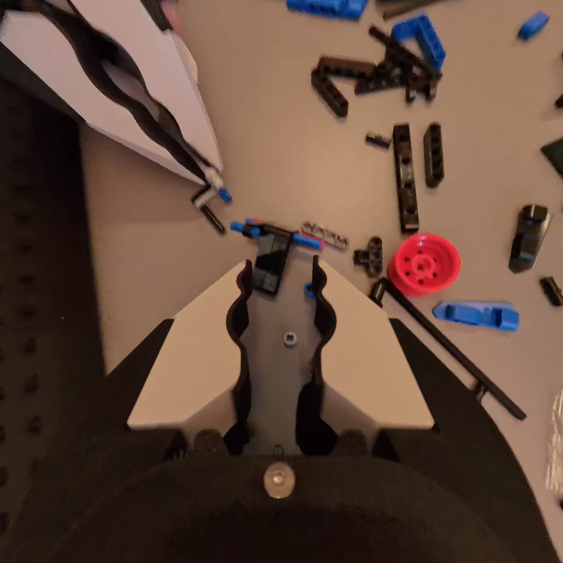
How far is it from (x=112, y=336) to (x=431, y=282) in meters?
0.193

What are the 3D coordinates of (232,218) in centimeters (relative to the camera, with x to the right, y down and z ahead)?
(-3.2, -4.1, 18.3)

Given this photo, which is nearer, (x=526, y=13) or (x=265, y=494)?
(x=265, y=494)

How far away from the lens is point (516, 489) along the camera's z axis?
50 millimetres

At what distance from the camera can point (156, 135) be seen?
154 millimetres

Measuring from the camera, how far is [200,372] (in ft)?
0.240

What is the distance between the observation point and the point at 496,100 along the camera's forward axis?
17.3cm

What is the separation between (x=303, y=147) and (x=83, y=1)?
12.2 cm

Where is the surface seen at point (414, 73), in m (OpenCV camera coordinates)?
(0.085, -0.133, 0.180)

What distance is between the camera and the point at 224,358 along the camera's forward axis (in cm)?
7.7

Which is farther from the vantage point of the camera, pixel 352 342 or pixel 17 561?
pixel 352 342

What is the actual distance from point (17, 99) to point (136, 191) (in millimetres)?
115

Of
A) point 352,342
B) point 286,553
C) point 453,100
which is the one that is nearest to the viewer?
point 286,553

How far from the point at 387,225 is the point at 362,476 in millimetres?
145

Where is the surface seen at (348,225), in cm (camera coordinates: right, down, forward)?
(4.1, -3.4, 17.0)

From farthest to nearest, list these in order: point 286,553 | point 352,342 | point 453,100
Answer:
point 453,100 > point 352,342 > point 286,553

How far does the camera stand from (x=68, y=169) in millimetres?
198

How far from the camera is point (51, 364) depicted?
0.158 meters

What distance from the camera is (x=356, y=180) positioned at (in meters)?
0.176

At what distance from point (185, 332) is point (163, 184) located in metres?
0.149

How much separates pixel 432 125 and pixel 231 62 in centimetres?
15.3

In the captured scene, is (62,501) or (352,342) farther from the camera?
(352,342)

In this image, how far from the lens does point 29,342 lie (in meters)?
0.162
